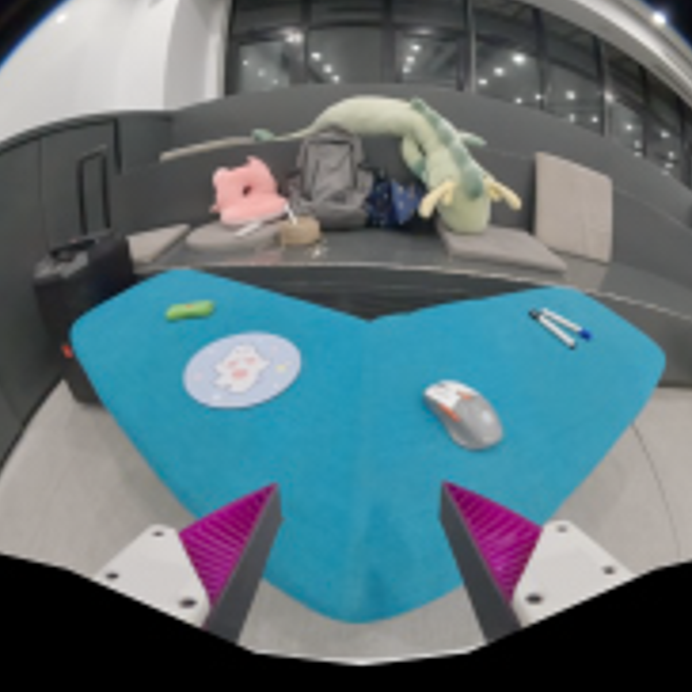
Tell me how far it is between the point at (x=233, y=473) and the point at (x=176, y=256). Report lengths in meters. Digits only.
1.030

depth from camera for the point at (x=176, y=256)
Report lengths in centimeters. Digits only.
111.2

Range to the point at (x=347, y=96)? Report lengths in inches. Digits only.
59.3

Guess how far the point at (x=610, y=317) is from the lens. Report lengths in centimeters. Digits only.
72.5

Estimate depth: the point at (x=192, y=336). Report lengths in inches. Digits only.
24.6

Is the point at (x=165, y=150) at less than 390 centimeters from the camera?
yes

